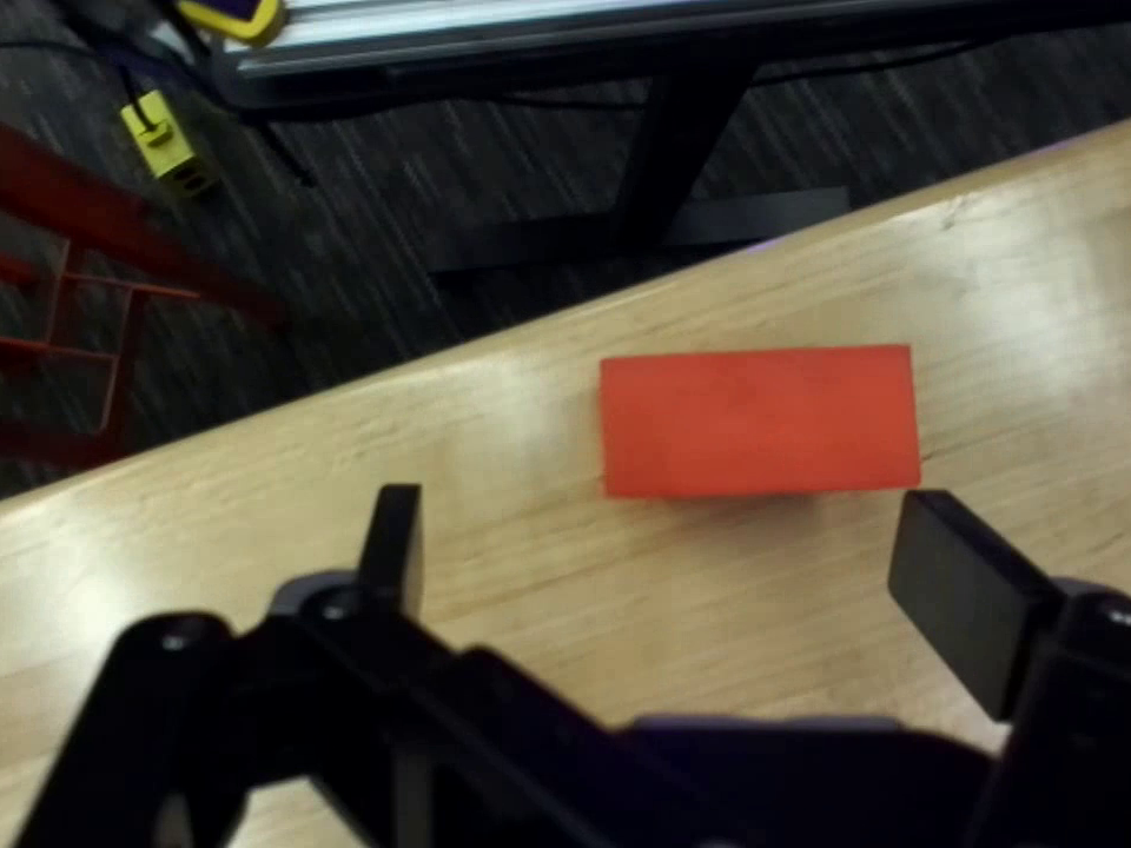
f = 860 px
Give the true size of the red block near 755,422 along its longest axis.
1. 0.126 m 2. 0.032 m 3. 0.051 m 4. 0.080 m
4.
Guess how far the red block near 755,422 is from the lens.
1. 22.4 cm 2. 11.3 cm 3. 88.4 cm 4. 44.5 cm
1.
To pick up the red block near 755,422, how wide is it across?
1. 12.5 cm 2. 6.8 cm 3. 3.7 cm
3.
